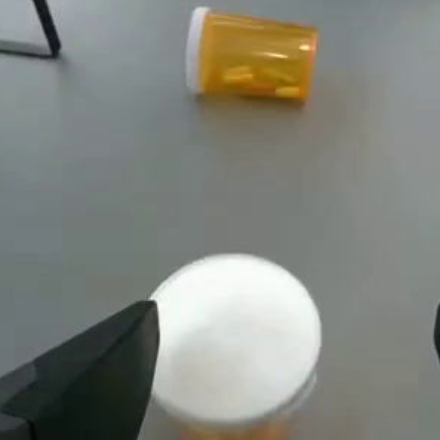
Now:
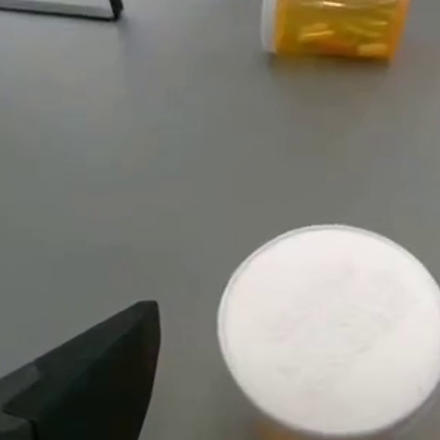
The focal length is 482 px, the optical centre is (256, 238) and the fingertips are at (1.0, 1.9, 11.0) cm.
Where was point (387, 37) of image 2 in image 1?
[300, 81]
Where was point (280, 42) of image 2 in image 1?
[206, 83]
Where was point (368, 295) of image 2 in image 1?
[252, 313]
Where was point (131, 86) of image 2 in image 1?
[68, 122]
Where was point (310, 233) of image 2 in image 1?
[220, 261]
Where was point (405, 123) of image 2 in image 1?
[315, 159]
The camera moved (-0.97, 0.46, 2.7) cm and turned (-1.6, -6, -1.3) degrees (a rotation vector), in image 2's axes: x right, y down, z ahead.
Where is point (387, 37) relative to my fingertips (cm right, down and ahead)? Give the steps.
Match in image 1: (300, 81)
Lens distortion: small
With the camera's turn undone = (300, 81) rotated by (1.6, 6, 1.3) degrees = (356, 65)
Disparity in x = 356 - 387 = -31 px
Pixels from centre = 356 - 256 = 100 px
Depth = (focal length * move right - pixels from centre * move ahead) / disparity = (482 * (-0.97) - 100 * 2.7) / (-31) = (-467.54 - 270) / (-31) = -737.54 / (-31) = 23.8 cm
Right of the camera = (x - centre x) * depth / focal length = (387 - 256) * 23.8 / 482 = 6.5 cm
Down from the camera = (y - centre y) * depth / focal length = (37 - 238) * 23.8 / 482 = -9.9 cm
Offset = (right, down, depth) - fingertips = (6.5, -9.9, 23.8) - (1.0, 1.9, 11.0) = (5.5, -11.8, 12.8) cm
Is that point where the fingertips would close? no
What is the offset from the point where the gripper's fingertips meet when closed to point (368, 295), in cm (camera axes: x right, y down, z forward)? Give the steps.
Match in image 1: (252, 313)
Lens distortion: small
With the camera's turn undone = (252, 313) rotated by (1.6, 6, 1.3) degrees = (301, 300)
Disparity in x = 301 - 368 = -67 px
Pixels from centre = 301 - 256 = 45 px
Depth = (focal length * move right - pixels from centre * move ahead) / disparity = (482 * (-0.97) - 45 * 2.7) / (-67) = (-467.54 - 121.5) / (-67) = -589.04 / (-67) = 8.8 cm
Right of the camera = (x - centre x) * depth / focal length = (368 - 256) * 8.8 / 482 = 2.0 cm
Down from the camera = (y - centre y) * depth / focal length = (295 - 238) * 8.8 / 482 = 1.0 cm
Offset = (right, down, depth) - fingertips = (2.0, 1.0, 8.8) - (1.0, 1.9, 11.0) = (1.0, -0.9, -2.2) cm
Is that point where the fingertips would close? maybe
